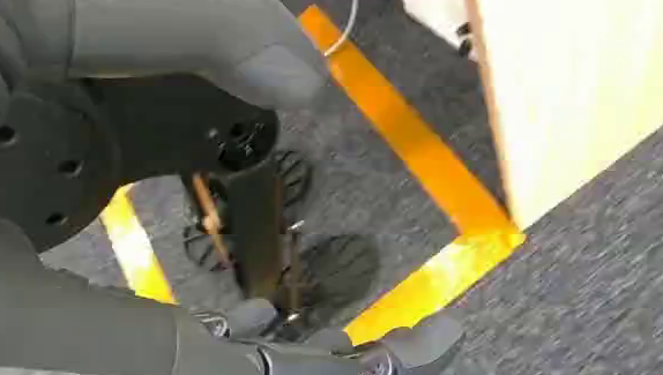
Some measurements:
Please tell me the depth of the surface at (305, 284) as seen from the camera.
66.6 cm.
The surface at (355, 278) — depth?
64.6 cm.
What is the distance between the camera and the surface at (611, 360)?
52.1 cm.
